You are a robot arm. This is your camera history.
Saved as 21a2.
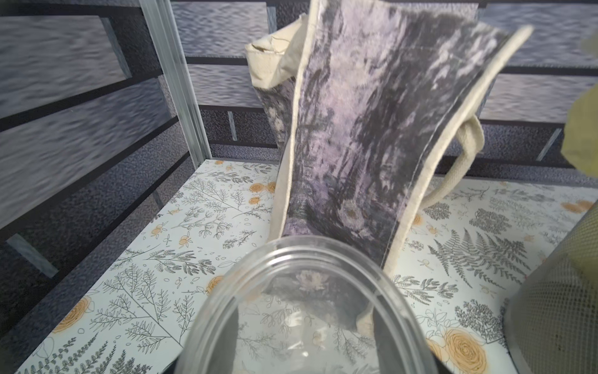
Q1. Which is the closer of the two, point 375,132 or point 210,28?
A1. Point 375,132 is the nearer one.

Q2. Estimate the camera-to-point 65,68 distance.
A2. Looks like 0.28m.

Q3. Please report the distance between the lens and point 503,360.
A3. Its depth is about 0.22m.

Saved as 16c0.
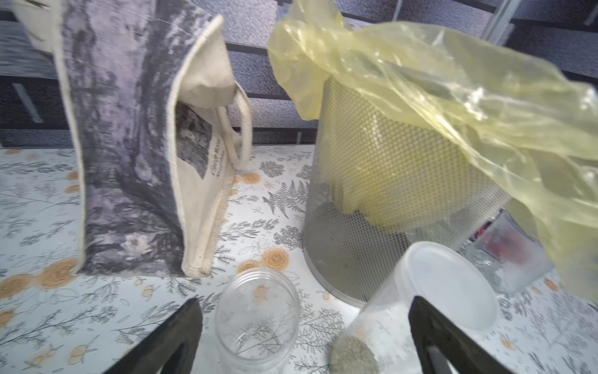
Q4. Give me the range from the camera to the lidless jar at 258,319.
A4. Looks like 0.26m.

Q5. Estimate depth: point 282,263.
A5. 0.32m or so.

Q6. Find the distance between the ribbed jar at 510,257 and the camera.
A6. That's 0.29m.

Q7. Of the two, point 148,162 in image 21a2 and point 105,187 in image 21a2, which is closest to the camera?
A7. That's point 105,187 in image 21a2.

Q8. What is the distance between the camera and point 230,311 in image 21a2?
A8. The depth is 0.06m.

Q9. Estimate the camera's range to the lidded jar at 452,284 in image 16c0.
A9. Looks like 0.13m.

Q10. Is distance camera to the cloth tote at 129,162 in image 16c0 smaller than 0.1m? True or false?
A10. false

